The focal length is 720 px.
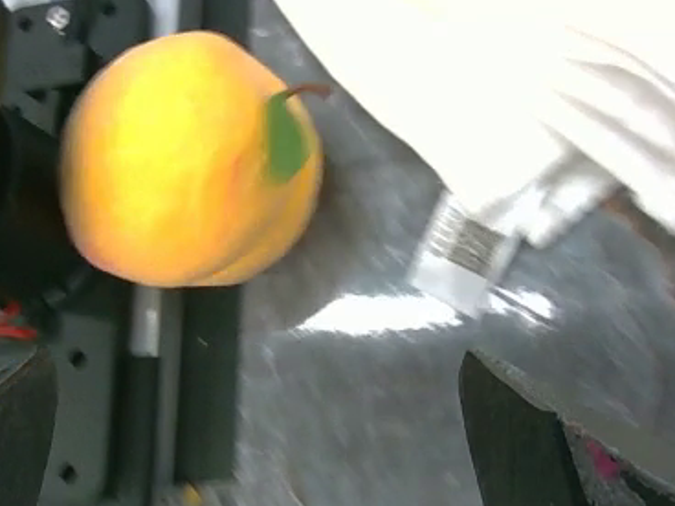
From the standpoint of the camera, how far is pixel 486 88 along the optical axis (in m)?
0.220

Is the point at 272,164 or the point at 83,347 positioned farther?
the point at 83,347

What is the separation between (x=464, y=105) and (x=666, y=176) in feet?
0.195

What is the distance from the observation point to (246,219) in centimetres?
19.2

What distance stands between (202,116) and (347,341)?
9.6 centimetres

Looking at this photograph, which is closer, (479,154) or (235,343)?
(479,154)

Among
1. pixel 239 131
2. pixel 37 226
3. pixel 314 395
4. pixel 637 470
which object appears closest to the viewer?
pixel 637 470

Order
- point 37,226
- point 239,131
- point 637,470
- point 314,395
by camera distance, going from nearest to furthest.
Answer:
point 637,470 < point 239,131 < point 37,226 < point 314,395

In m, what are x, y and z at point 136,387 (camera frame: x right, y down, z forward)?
(-0.072, 0.048, 0.251)

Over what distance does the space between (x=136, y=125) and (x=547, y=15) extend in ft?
0.364

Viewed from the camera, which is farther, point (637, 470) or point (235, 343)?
point (235, 343)

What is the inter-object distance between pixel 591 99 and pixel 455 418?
101mm

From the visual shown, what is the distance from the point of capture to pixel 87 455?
0.239m

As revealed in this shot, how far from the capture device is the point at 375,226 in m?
0.246

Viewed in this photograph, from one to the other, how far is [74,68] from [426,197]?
0.475ft

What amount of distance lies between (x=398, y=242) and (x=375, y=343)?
0.035 m

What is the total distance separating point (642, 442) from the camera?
100 mm

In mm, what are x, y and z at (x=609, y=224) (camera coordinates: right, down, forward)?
(83, -9, 229)

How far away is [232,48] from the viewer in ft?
0.642

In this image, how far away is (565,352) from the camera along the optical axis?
0.223 meters

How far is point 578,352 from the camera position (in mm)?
222

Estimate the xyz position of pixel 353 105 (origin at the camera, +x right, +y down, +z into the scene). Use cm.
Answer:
(0.5, -5.3, 25.9)

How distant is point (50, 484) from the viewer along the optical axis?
0.239 metres
